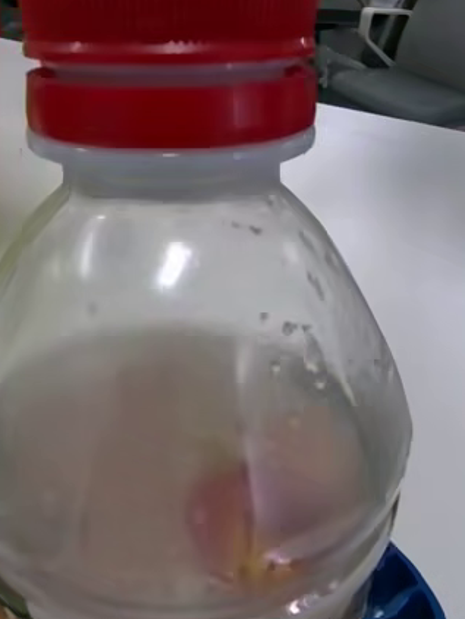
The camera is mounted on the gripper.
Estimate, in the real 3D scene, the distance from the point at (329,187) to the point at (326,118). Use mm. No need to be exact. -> 198
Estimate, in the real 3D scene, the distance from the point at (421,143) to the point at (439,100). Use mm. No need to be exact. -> 1745
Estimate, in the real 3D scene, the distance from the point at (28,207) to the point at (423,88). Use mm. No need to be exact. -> 2206
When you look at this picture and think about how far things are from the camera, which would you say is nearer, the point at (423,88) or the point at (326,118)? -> point at (326,118)
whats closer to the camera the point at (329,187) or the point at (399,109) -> point at (329,187)
